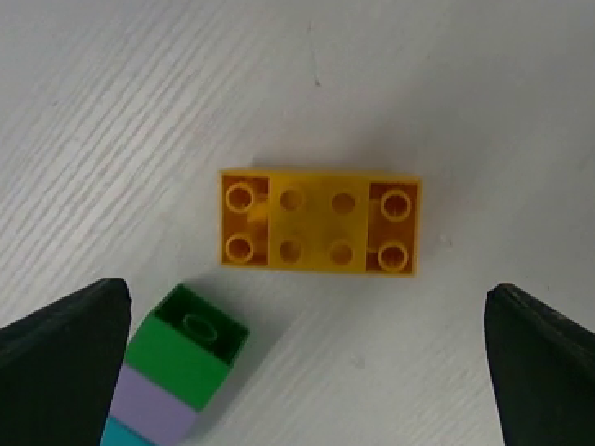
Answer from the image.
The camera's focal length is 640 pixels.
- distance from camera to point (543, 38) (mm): 196
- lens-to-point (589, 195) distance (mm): 204
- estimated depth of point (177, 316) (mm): 212
